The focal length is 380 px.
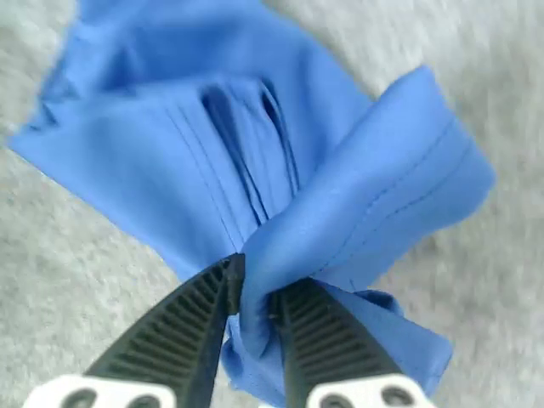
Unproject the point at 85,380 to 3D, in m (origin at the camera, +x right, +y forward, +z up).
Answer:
(-0.037, 0.073, -0.033)

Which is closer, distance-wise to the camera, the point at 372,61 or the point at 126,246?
the point at 372,61

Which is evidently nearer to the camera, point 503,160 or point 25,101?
point 25,101

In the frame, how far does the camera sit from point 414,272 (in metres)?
0.221

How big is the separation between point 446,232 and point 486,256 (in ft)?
0.098

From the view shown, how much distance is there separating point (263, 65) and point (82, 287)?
15.5cm

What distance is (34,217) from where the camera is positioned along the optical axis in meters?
0.199

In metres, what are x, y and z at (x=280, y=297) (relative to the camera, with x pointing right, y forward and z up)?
(0.000, 0.113, -0.028)

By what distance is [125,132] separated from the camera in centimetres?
17.9

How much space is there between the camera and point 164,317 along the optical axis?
9.6cm

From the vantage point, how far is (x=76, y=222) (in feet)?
0.661

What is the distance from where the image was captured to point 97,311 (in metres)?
0.220

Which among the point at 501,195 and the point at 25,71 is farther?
the point at 501,195

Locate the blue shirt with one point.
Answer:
(340, 221)

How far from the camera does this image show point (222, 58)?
0.172 m

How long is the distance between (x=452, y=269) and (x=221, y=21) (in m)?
0.179

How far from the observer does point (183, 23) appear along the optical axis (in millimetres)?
169

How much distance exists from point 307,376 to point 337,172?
60mm
